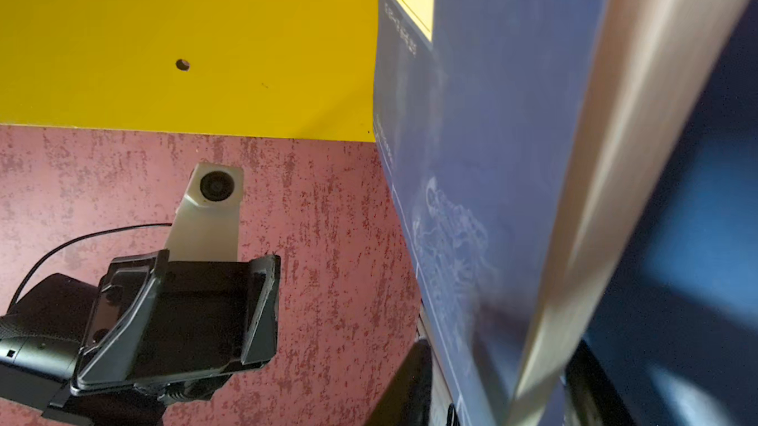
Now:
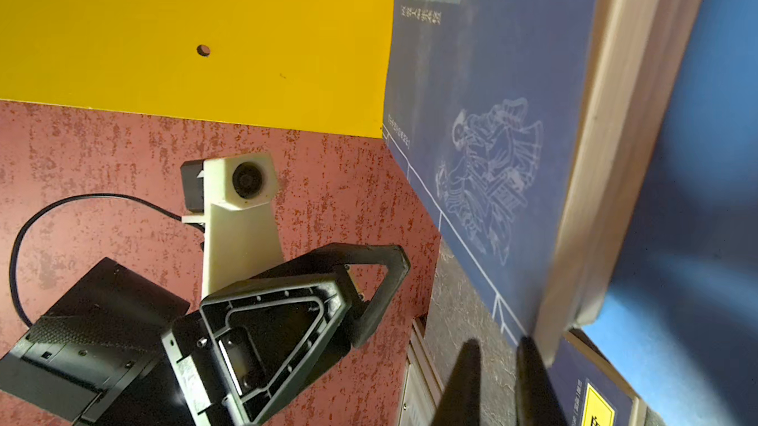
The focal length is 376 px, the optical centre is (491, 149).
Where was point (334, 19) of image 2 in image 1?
[314, 26]
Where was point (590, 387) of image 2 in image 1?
hidden
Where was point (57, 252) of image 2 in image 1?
[81, 240]
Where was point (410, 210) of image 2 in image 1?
hidden
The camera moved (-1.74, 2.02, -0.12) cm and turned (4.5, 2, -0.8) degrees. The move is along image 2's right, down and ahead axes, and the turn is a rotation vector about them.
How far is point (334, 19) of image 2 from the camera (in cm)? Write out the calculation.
In image 1: (314, 26)
Lens distortion: small, but non-square pixels can throw off triangulation
Depth by eye ≈ 22.1 cm
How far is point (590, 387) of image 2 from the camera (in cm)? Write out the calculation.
In image 1: hidden, so can't triangulate
Depth by eye ≈ 28.8 cm
